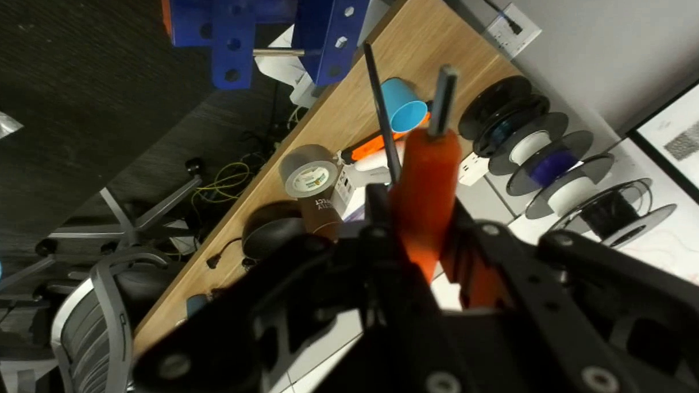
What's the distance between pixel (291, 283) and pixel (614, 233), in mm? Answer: ~872 mm
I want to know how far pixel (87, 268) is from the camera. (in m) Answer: ~2.068 m
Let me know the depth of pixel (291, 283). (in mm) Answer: ~102 mm
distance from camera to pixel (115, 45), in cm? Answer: ~30.3 cm
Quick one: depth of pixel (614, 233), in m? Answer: ~0.802 m
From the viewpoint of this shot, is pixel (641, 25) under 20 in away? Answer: no
